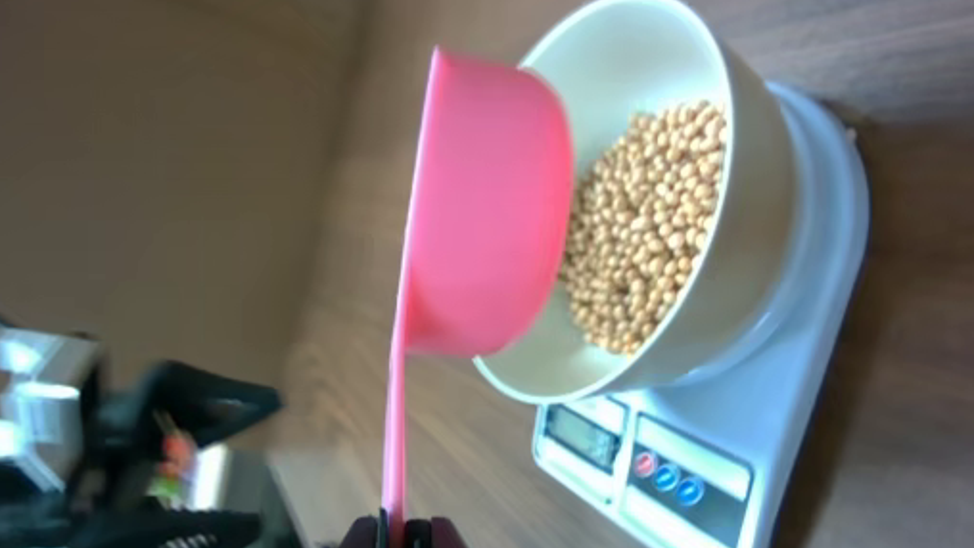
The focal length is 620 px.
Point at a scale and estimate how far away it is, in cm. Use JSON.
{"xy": [673, 453], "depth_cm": 28.4}
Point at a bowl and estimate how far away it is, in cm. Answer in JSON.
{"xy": [631, 58], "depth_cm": 27.1}
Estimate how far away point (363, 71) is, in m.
0.920
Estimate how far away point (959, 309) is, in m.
0.210
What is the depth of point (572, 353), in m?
0.304
